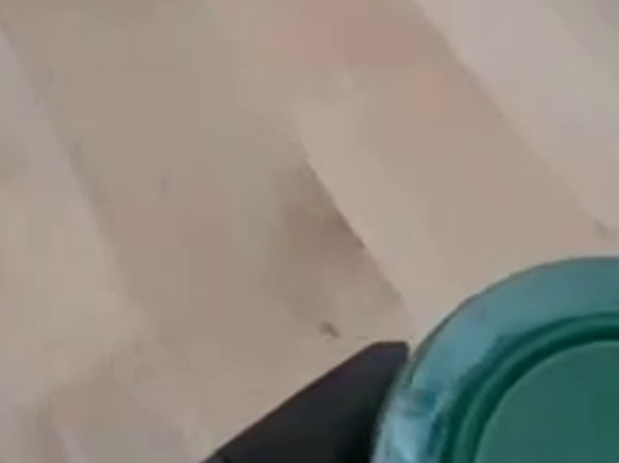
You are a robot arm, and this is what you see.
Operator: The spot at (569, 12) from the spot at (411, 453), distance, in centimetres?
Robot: 18.6 cm
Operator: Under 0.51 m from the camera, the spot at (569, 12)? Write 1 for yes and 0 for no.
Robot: 1
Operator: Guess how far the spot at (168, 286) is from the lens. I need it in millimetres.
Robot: 209 mm
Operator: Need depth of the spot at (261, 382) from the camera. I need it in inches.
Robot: 7.7 in
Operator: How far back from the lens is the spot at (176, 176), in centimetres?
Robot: 22.4 cm
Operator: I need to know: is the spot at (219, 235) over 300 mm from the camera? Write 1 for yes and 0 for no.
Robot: 0
